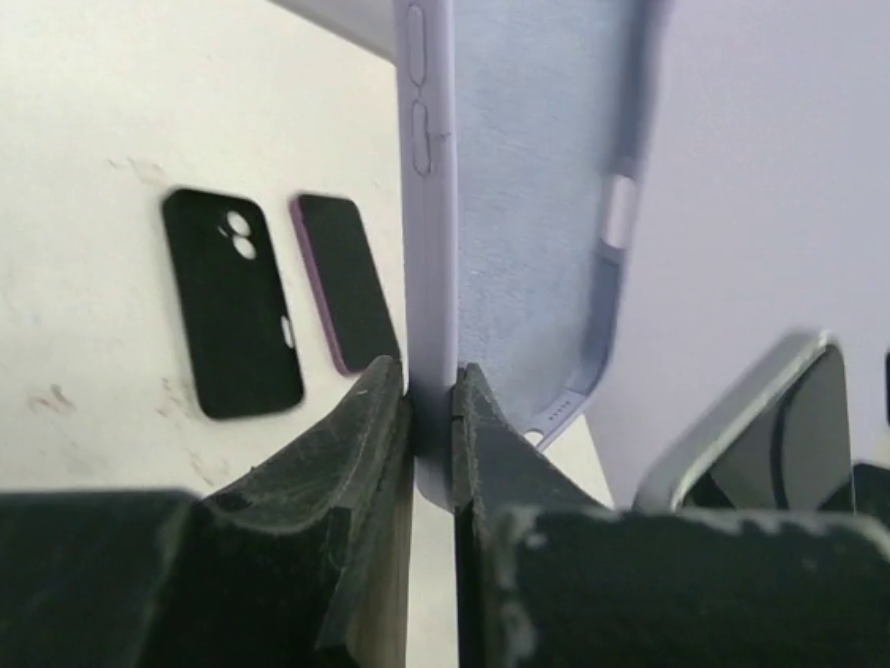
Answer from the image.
Quick one: depth of the phone at 224,266 in centimeters? Round it. Leave out the unit. Answer: 45
